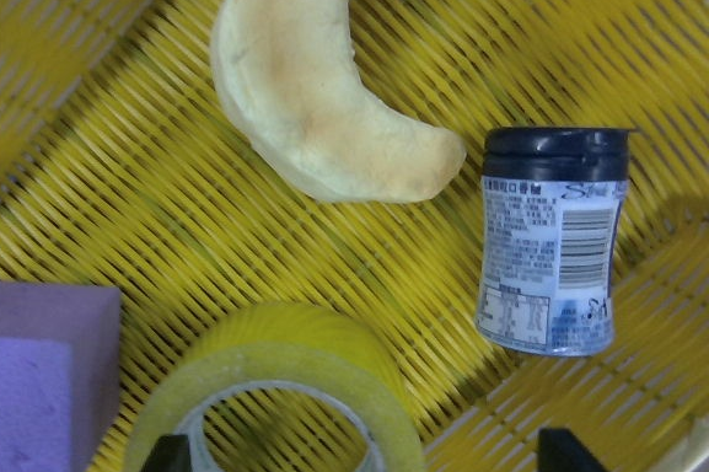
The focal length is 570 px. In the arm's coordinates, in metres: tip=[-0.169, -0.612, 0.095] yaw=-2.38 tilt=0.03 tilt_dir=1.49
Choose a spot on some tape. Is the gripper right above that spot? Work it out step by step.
Tape: pixel (300, 348)
Spot straight below the gripper: (356, 395)
Offset right in the picture: about -0.019 m
Offset up in the picture: about 0.017 m
Picture right, in the arm's axes = (cos(yaw), sin(yaw)) = (cos(-2.38), sin(-2.38)) = (-0.724, -0.690)
Picture up, in the arm's axes = (-sin(yaw), cos(yaw)) = (0.690, -0.724)
Move = offset right * picture right + offset up * picture up = -0.019 * (-0.724, -0.690) + 0.017 * (0.690, -0.724) = (0.025, 0.001) m
New position = tip + move = (-0.169, -0.612) + (0.025, 0.001) = (-0.144, -0.611) m
Length of the move = sqrt(0.025^2 + 0.001^2) = 0.025 m
Lined up (within 0.02 m)? 0.025 >= 0.02, so no
